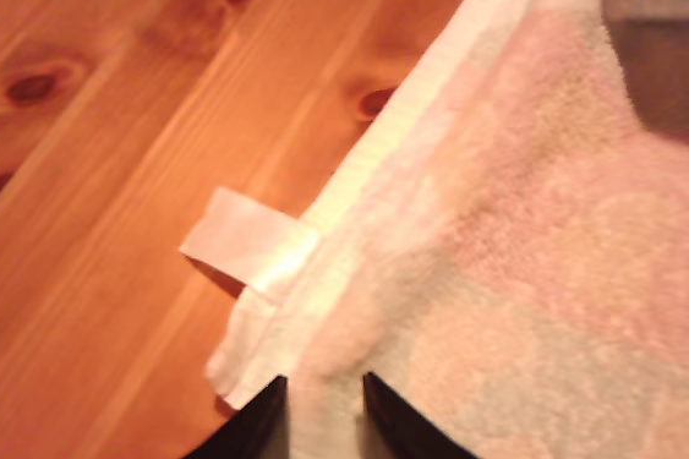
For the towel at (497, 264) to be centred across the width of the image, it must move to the left.
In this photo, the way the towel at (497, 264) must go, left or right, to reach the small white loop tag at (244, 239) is left.
